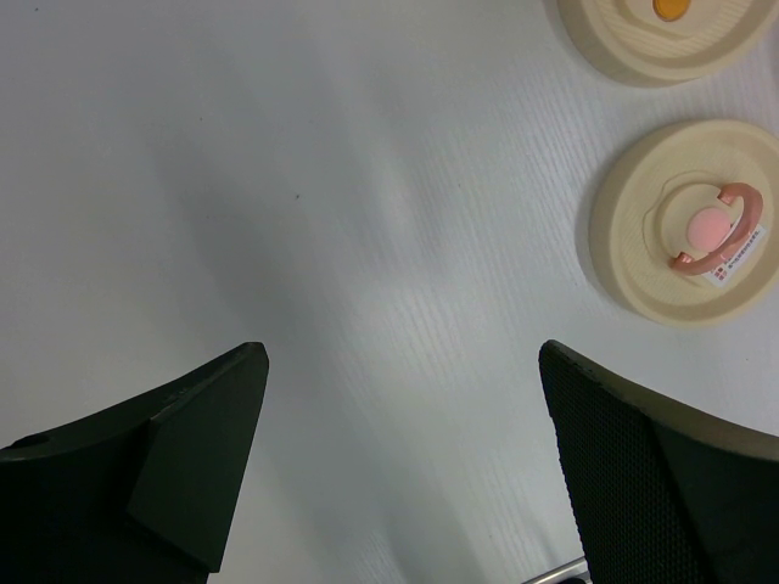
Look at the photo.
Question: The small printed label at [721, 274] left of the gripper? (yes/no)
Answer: No

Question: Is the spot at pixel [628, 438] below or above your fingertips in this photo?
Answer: In the photo, the spot at pixel [628, 438] is below the fingertips.

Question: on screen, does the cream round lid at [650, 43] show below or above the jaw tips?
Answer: The cream round lid at [650, 43] appears above the jaw tips in the photo.

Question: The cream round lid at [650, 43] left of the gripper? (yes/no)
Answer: No

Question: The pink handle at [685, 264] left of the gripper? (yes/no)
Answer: No

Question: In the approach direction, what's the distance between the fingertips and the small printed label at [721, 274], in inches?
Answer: Looks like 3.9 inches.

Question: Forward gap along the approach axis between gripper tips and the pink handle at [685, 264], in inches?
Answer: I'd say 3.9 inches.

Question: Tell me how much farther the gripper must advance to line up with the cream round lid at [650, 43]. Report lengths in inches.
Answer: 6.5 inches from the fingertips.

